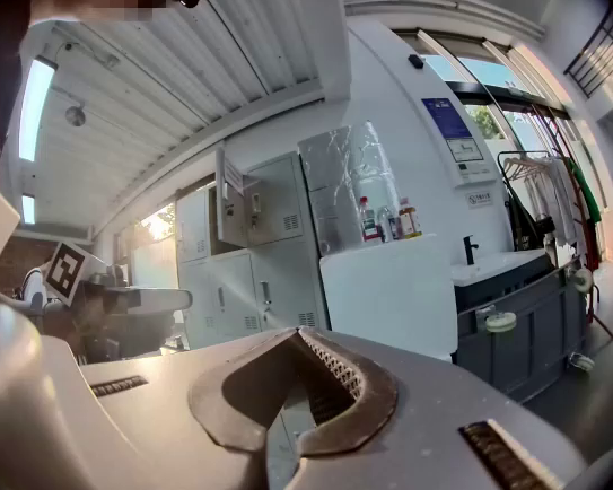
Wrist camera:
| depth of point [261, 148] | 1.384 metres |
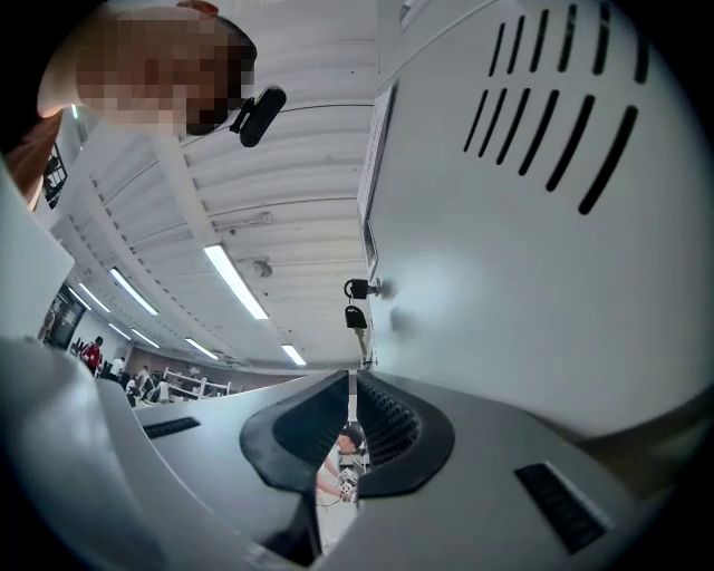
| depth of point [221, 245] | 1.187 metres |
